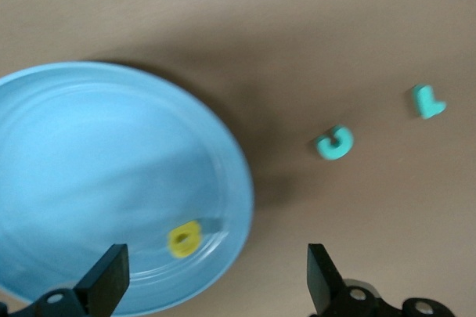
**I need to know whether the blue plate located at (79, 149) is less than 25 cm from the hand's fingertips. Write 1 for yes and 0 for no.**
1

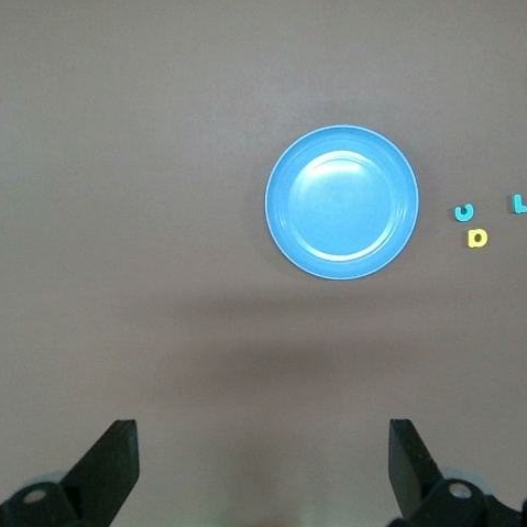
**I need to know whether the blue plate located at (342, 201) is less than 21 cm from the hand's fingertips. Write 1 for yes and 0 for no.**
0

